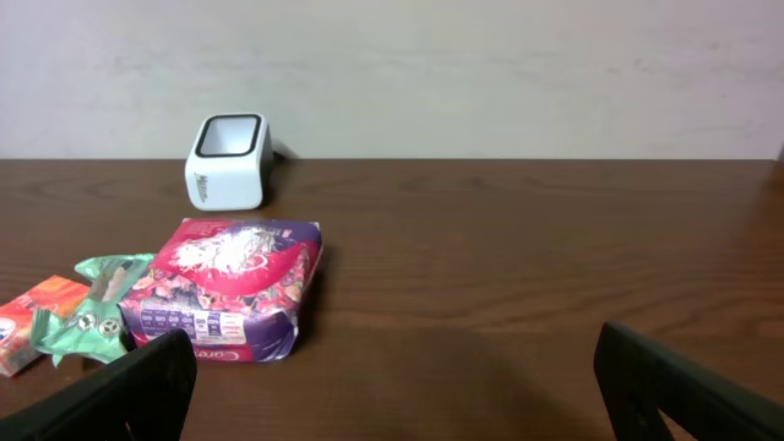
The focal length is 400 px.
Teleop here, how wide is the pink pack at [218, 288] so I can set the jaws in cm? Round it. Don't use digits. Twelve centimetres
